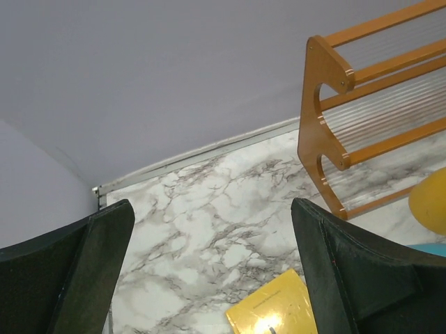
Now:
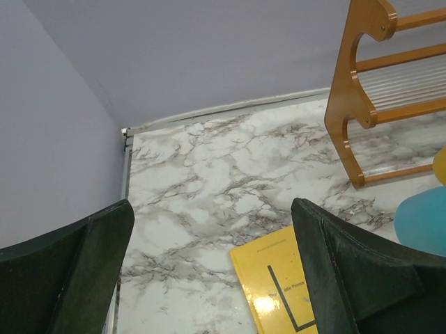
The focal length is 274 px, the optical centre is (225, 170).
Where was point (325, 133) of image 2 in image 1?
[301, 166]
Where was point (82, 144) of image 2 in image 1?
[51, 222]
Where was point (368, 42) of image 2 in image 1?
hidden
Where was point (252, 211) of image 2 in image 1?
[241, 263]
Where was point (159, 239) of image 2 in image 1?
[150, 309]
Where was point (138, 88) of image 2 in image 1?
[103, 148]
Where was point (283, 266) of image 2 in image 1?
[282, 320]
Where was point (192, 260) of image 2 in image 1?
[188, 328]
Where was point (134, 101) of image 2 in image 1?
[102, 160]
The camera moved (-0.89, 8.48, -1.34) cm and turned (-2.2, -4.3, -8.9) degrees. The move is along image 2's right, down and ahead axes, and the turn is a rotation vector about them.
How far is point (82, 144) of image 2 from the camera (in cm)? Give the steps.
Same point in image 1: (51, 222)
Lens distortion: small
Without the rotation = (51, 222) rotated by (2.2, 4.3, 8.9) degrees = (74, 185)
Parallax in y = 185 - 144 = 41 px
Pixels from centre = 185 - 170 = 15 px
Depth = (focal length · move down - pixels from centre · move ahead) / parallax = (274 · 8.48 - 15 · (-1.34)) / 41 = (2323.52 - (-20.1)) / 41 = 2343.62 / 41 = 57.2 cm
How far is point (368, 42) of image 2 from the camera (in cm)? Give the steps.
Same point in image 1: hidden, so can't triangulate
Depth by eye ≈ 53.9 cm
